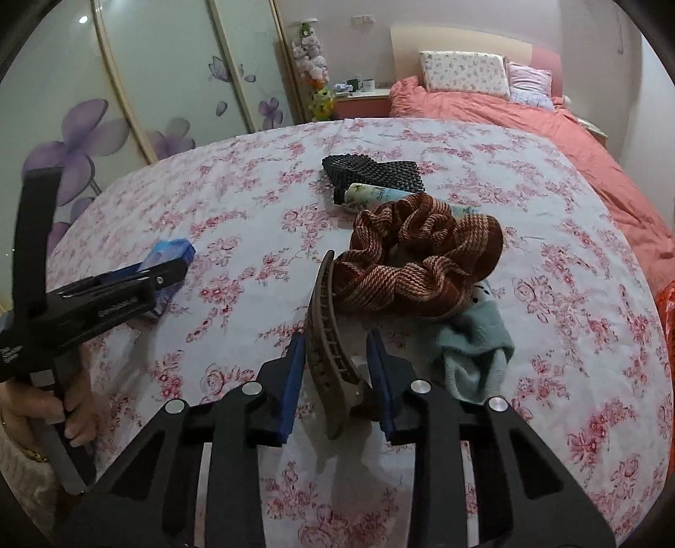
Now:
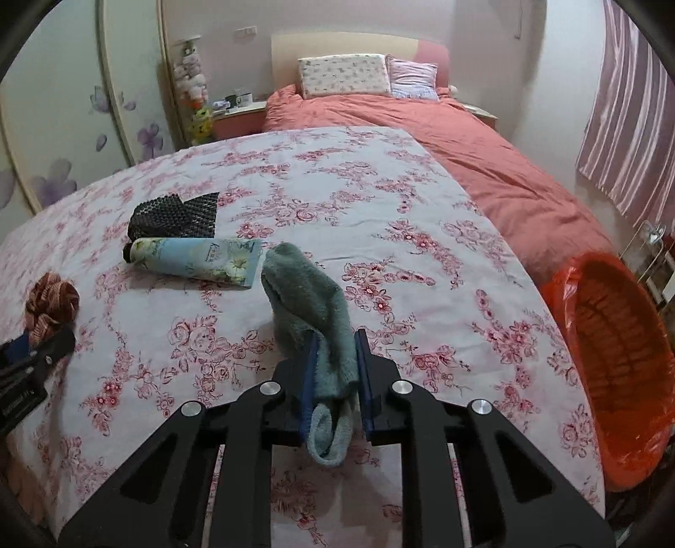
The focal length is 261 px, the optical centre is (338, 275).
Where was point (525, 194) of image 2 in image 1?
[632, 222]
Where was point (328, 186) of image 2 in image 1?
[511, 178]
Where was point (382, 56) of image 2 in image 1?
[500, 57]
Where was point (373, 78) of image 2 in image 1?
[492, 79]
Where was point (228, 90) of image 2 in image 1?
[348, 74]
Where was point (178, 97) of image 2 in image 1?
[298, 75]
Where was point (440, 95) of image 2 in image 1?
[555, 105]
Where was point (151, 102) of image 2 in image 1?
[270, 77]
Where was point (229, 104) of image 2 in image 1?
[351, 88]
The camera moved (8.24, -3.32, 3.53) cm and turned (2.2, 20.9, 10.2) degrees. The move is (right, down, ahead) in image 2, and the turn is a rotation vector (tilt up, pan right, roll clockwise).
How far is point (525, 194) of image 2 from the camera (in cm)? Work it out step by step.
Same point in image 1: (632, 222)
Lens distortion: too large to triangulate
Estimated depth ≈ 75.0 cm
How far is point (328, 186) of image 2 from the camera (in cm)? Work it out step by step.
Same point in image 1: (511, 178)
Lens distortion: too large to triangulate
Estimated depth ≈ 23.3 cm
